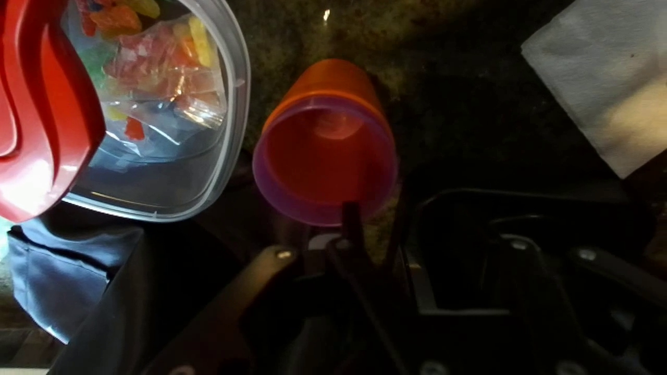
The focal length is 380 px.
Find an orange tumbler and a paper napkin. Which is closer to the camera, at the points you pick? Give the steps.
Orange tumbler: pixel (334, 78), depth ≈ 21.8 cm
Paper napkin: pixel (588, 62), depth ≈ 26.1 cm
Compare the depths: 21.8 < 26.1
Closer to the camera: orange tumbler
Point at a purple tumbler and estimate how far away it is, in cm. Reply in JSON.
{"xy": [325, 161], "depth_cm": 26.3}
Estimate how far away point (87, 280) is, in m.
0.40
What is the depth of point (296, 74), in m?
0.28
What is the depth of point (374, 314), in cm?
8.5
